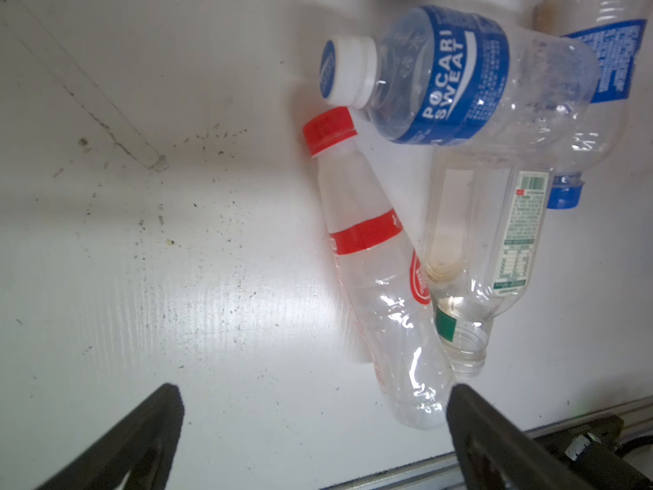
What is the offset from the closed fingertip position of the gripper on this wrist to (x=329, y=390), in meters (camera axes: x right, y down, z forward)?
(0.006, 0.062, 0.132)

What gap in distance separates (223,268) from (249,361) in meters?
0.07

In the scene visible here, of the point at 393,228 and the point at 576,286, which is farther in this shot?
the point at 576,286

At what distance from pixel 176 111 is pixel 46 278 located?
0.364 feet

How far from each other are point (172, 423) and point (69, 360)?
12.3 cm

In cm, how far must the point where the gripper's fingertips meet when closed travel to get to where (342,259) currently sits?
8.3

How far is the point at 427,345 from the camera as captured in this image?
6.94 inches

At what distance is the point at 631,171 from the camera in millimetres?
296

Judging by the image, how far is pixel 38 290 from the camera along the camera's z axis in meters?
0.14

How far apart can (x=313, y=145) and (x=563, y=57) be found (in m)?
0.15

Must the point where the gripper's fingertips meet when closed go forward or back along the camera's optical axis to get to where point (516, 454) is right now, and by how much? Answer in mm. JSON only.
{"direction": "back", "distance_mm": 29}

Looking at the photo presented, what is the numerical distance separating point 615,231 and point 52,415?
515 millimetres

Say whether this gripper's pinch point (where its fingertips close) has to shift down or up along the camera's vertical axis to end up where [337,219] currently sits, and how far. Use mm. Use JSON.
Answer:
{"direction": "up", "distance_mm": 65}

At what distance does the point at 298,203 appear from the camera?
18.2 centimetres

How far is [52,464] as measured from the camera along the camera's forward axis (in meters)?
0.17

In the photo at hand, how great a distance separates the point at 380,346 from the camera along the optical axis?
0.18 meters

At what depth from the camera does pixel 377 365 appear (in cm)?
18.9

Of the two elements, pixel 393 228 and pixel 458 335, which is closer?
pixel 393 228

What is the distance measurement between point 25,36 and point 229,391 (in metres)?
0.21

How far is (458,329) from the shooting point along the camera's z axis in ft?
0.69

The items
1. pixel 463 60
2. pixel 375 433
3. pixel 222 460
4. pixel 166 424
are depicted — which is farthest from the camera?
pixel 375 433

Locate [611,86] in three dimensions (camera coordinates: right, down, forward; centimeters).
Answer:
(18.0, -9.4, 18.1)

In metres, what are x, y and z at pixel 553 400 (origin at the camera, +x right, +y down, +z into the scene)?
(0.279, 0.180, 0.350)

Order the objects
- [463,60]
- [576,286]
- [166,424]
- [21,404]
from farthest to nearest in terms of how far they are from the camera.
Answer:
[576,286] > [21,404] > [463,60] > [166,424]

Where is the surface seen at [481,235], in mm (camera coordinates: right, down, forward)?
(101, -6, 183)

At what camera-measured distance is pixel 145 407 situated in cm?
7.8

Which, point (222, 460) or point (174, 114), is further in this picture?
point (222, 460)
